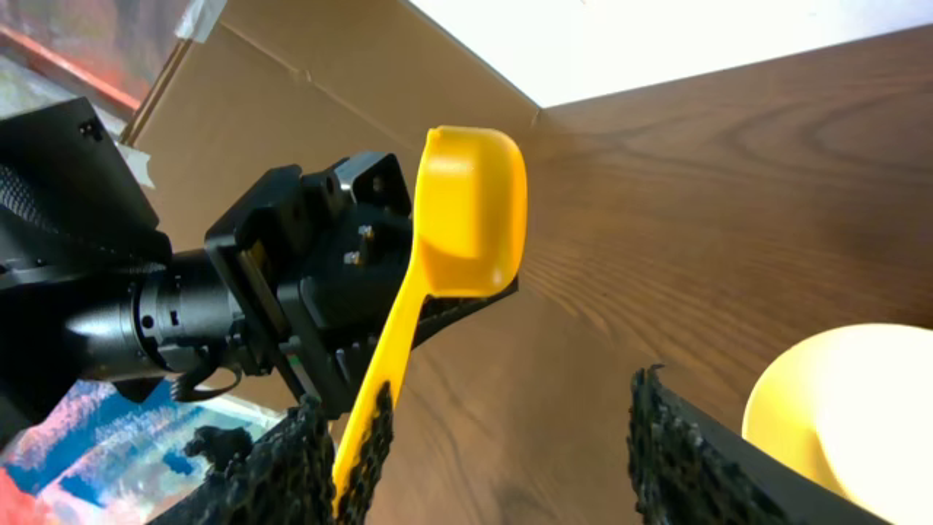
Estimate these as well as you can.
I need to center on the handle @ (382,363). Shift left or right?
Compared with the jaws, the handle @ (382,363) is off to the left.
